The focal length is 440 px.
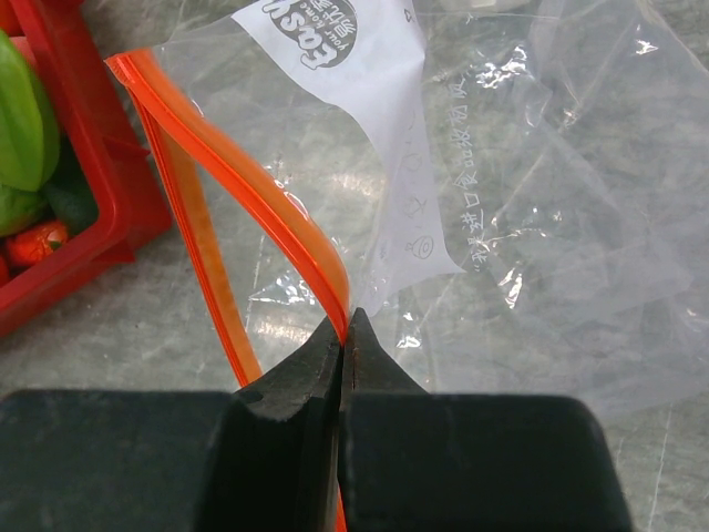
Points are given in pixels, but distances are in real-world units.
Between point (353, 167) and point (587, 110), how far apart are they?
0.502 feet

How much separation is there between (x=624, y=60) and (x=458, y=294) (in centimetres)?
17.5

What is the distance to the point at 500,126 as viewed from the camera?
0.921 ft

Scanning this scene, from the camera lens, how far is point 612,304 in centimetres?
26.4

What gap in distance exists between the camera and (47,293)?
33.6 cm

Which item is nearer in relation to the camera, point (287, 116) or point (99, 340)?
point (287, 116)

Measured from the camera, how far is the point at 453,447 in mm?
31

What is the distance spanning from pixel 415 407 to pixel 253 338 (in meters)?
0.310

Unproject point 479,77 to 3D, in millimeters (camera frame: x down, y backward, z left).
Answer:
(-122, -283, -76)

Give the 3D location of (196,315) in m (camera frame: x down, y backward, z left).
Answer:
(0.040, -0.341, 0.131)

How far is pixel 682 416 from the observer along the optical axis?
0.837 ft

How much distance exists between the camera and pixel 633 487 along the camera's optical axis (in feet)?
0.860

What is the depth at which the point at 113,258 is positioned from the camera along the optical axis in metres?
0.318

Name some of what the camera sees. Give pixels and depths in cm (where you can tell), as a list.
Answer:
- red plastic tray [100, 187]: 26.7 cm
- clear floppy zip-top bag [543, 222]
- grey marbled table [111, 333]: 36.3 cm

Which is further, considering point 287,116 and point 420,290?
point 287,116

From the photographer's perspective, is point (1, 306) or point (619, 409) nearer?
point (619, 409)

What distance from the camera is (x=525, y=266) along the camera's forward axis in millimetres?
277

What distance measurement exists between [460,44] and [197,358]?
29.8 centimetres
